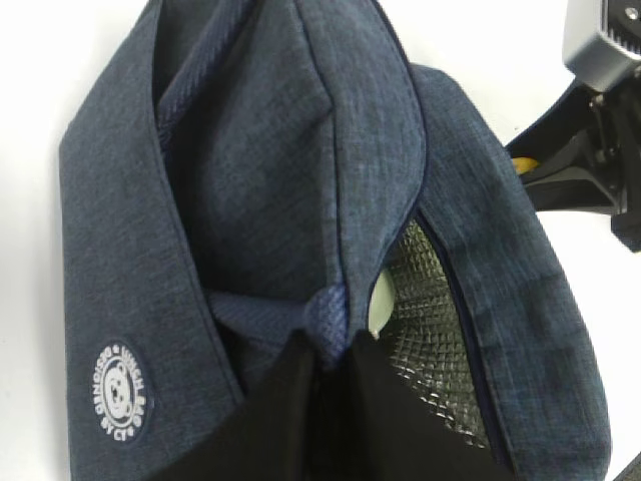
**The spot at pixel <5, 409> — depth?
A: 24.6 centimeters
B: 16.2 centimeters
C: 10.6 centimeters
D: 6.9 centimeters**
A: 24.6 centimeters

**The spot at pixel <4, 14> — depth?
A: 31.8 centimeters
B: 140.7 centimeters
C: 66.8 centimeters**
A: 31.8 centimeters

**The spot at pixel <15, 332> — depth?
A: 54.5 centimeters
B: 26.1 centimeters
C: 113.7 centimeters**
B: 26.1 centimeters

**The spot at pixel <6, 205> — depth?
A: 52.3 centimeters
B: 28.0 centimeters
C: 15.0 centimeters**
B: 28.0 centimeters

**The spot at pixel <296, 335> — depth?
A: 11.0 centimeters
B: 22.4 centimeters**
A: 11.0 centimeters

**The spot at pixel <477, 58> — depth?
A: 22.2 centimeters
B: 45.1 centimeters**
B: 45.1 centimeters

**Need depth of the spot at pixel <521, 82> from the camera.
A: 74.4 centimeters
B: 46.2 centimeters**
B: 46.2 centimeters

